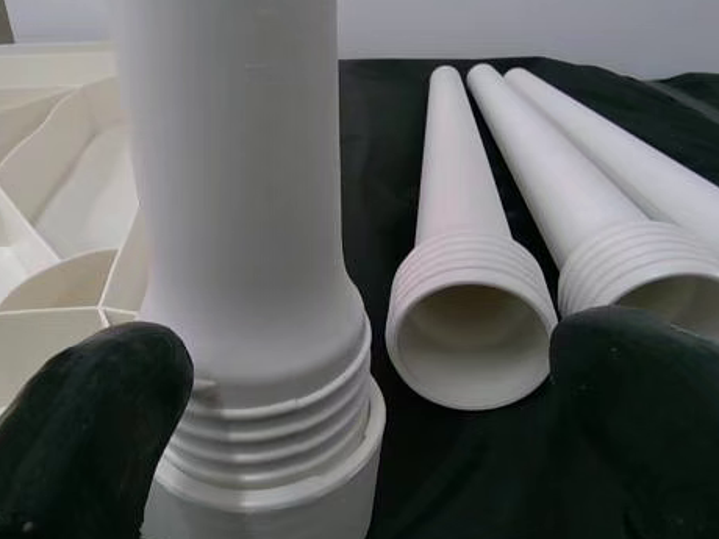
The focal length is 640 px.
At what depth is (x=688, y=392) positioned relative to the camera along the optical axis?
7.2 cm

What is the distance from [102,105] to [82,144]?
0.042 metres

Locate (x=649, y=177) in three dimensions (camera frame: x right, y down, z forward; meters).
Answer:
(0.131, -0.042, 0.295)

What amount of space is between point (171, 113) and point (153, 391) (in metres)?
0.040

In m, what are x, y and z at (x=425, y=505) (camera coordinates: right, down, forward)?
(0.017, 0.060, 0.161)

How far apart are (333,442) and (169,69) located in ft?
0.246

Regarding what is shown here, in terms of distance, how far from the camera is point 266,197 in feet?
0.319

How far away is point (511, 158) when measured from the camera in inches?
13.41

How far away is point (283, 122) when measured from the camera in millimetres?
93

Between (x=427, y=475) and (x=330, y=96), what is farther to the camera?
(x=427, y=475)

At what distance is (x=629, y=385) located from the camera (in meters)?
0.082

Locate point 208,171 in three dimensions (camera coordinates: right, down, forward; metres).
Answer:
(-0.023, -0.015, 0.093)

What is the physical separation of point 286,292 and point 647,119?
1.492 ft

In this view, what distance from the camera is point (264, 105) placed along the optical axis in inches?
3.56

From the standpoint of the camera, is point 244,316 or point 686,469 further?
point 244,316

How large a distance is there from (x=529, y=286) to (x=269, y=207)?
106 millimetres

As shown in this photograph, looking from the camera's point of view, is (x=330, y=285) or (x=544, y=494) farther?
(x=544, y=494)

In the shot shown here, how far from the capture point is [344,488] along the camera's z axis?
126mm

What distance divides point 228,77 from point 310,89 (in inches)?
0.51

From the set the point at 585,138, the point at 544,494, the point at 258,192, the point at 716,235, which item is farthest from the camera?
the point at 585,138

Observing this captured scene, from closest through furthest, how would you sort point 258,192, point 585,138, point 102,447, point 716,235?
point 102,447, point 258,192, point 716,235, point 585,138

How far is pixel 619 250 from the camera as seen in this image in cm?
20.6

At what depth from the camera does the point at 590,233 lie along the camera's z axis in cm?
23.0
